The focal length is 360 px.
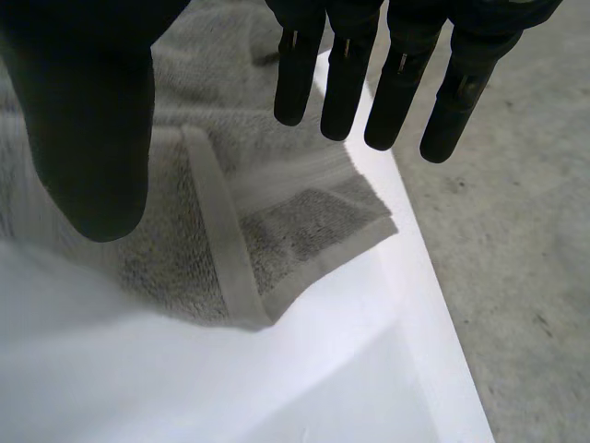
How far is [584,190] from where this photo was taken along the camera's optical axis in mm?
430

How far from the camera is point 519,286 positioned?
0.475 m

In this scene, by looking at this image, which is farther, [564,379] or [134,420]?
[564,379]

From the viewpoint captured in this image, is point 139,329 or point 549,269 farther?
point 549,269

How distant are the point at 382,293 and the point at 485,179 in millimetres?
250

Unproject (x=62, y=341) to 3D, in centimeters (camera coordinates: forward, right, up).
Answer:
(15.1, -9.6, -5.1)

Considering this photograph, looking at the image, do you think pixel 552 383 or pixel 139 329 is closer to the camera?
pixel 139 329

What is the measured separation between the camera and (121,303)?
17.3cm

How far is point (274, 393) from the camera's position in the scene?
22.1 cm

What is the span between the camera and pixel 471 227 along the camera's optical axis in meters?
0.506

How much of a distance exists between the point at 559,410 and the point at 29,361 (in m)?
0.573

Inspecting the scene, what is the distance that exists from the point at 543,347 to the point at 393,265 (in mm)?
242

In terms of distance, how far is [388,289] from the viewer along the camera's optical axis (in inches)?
15.07

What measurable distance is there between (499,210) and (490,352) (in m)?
0.196

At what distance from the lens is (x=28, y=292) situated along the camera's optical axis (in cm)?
14.8

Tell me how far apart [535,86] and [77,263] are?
21.01 inches

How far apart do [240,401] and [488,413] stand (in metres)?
0.461

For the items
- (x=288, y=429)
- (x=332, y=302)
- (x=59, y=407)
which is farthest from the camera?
(x=332, y=302)

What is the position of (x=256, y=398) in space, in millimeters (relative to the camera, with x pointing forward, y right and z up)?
(211, -20, -105)

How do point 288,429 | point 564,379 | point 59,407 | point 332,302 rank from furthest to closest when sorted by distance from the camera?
point 564,379, point 332,302, point 288,429, point 59,407

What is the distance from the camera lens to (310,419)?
23.5cm

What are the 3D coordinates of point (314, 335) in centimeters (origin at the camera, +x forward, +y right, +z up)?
(26.4, 1.7, -8.5)

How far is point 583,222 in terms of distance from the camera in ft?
1.419
